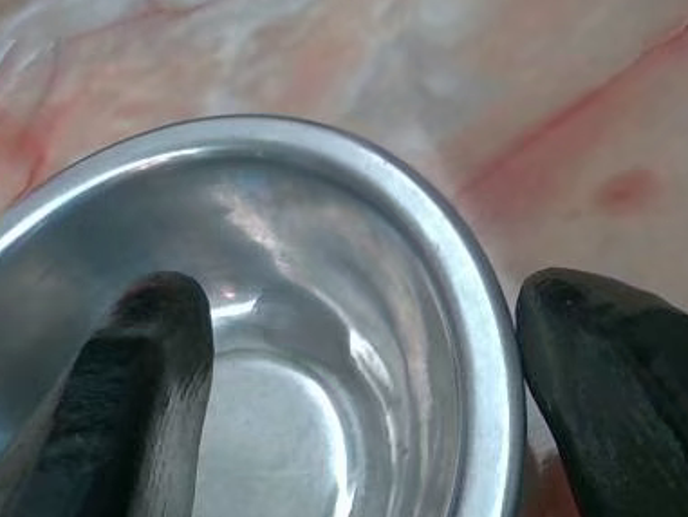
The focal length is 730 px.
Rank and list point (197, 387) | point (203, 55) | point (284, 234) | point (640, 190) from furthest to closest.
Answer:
1. point (203, 55)
2. point (640, 190)
3. point (284, 234)
4. point (197, 387)

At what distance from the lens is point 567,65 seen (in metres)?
0.187

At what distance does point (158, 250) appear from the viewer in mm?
147

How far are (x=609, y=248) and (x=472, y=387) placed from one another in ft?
0.246

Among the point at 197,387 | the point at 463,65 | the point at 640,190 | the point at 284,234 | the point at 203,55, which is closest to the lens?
the point at 197,387

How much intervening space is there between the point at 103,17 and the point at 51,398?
0.236 metres

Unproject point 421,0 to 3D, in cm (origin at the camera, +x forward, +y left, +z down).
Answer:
(21.7, -2.3, -7.7)

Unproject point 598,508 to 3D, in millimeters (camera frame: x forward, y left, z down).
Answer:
(83, -28, 28)

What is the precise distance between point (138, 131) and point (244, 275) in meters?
0.097

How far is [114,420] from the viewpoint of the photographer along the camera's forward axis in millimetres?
62

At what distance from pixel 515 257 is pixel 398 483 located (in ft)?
0.193

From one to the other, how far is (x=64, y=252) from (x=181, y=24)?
0.133 m

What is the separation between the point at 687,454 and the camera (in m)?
0.065

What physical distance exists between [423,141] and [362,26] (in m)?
0.053

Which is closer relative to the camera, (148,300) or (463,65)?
(148,300)

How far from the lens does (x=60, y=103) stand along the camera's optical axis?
0.244m

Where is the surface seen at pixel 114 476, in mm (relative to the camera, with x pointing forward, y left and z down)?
(59, 19, 18)

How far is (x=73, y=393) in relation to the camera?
2.55 inches

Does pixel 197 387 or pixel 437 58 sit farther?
pixel 437 58

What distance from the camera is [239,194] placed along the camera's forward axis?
139mm

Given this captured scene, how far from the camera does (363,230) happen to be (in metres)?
0.127

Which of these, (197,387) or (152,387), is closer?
(152,387)

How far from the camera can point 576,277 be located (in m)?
0.099
